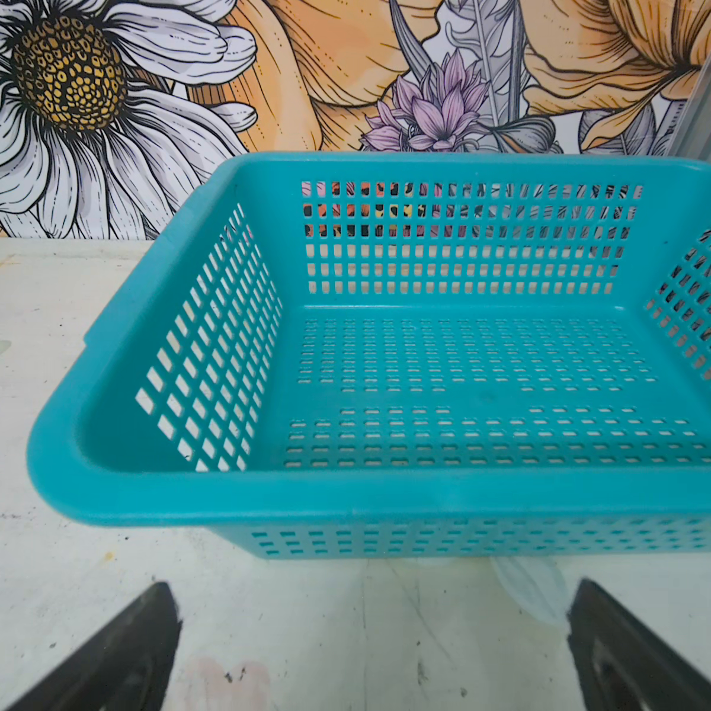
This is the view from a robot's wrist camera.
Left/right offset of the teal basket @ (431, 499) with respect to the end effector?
1.5 cm right
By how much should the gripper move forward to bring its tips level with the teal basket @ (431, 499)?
1.2 cm
